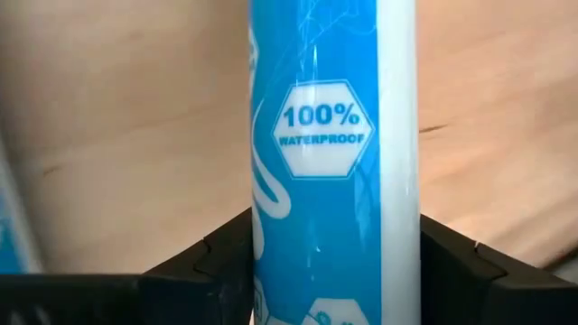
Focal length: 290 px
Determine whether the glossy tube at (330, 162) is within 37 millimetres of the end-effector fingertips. no
